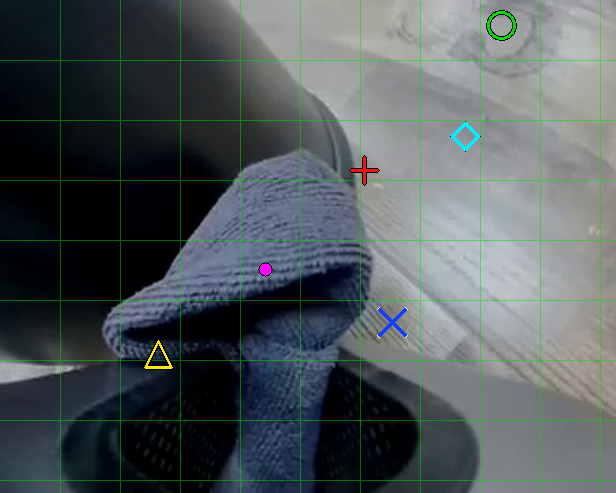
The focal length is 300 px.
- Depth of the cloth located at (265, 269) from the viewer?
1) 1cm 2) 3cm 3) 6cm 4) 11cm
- 3) 6cm
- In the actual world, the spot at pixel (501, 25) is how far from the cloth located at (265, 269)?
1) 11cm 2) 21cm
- 2) 21cm
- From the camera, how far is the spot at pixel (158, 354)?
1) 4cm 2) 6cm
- 2) 6cm
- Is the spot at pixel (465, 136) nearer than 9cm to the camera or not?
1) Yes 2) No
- 2) No
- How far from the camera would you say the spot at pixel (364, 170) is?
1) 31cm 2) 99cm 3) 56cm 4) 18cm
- 4) 18cm
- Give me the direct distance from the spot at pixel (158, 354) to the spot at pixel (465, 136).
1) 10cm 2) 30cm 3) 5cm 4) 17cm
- 4) 17cm
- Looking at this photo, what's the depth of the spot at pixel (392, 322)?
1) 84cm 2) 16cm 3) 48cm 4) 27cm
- 2) 16cm
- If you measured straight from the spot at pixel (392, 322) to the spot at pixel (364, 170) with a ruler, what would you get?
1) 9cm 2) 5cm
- 1) 9cm
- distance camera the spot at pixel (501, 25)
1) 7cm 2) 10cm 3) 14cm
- 3) 14cm
